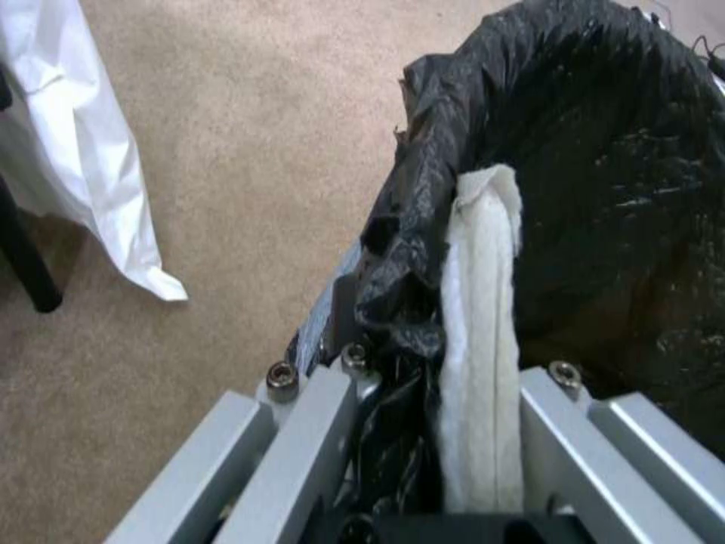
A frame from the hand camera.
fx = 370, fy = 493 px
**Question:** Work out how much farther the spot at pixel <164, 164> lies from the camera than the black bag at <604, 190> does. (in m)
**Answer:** About 0.383 m

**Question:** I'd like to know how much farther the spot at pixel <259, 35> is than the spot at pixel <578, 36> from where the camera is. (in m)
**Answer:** About 0.683 m

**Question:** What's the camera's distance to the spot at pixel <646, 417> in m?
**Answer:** About 0.078 m

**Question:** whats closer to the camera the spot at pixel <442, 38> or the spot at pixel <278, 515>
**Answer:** The spot at pixel <278, 515>

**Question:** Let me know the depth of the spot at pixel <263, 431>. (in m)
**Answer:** About 0.085 m

